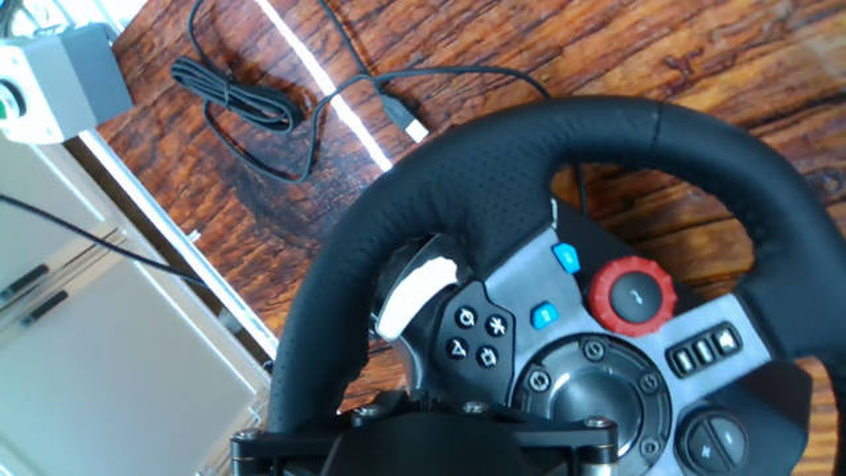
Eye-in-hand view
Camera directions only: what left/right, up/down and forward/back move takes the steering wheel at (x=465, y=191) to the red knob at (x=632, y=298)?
2.8 inches to the right, 1.8 inches down, 0.1 inches forward.
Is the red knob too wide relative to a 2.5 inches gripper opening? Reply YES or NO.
NO.
